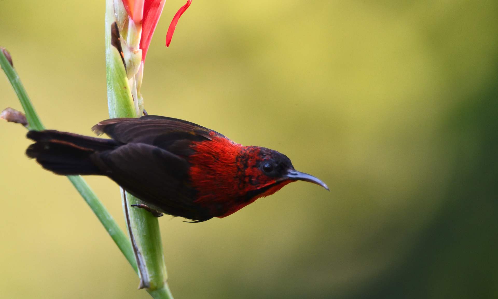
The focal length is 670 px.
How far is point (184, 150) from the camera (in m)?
0.250
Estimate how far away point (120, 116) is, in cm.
23.2
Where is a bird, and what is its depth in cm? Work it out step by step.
Location: (170, 165)
Opposite edges: (31, 145), (327, 187)
Size in the image = √((327 - 31)² + (187 - 145)²) = 299 px
True size ≈ 11.0 cm
Distance = focal length · true size / size in the image = 670 · 11.0 / 299 = 24.6 cm
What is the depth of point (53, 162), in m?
0.215
